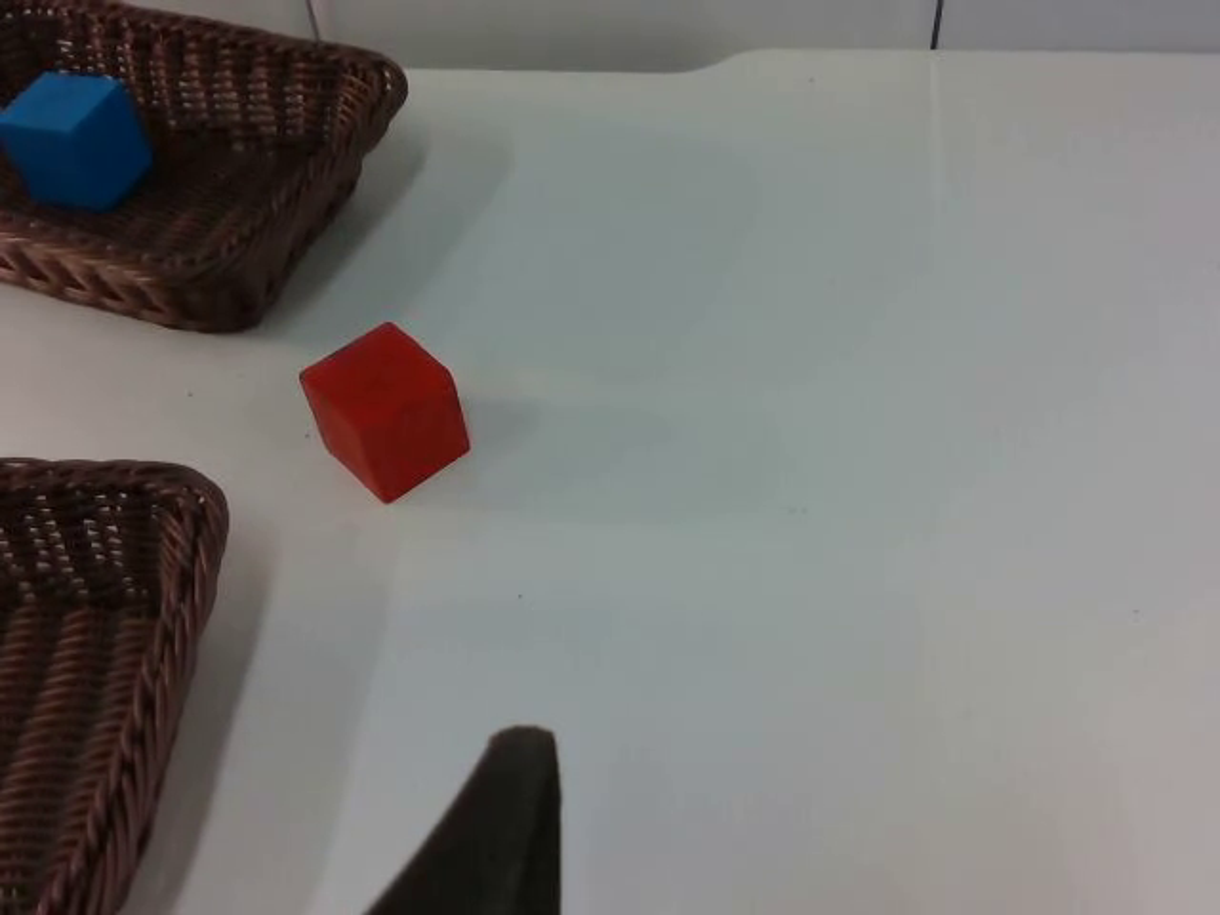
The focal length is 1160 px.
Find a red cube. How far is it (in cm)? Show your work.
Pixel: (387, 412)
Endpoints: (350, 344), (427, 477)
Size in pixels = √((427 − 350)² + (477 − 344)²) = 154 px
True size ≈ 6.7 cm
Depth = focal length × true size ÷ size in pixels = 1160 × 6.7 ÷ 154 = 50.5 cm
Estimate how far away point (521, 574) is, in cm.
48.0
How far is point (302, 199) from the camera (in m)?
0.56
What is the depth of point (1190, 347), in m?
0.54
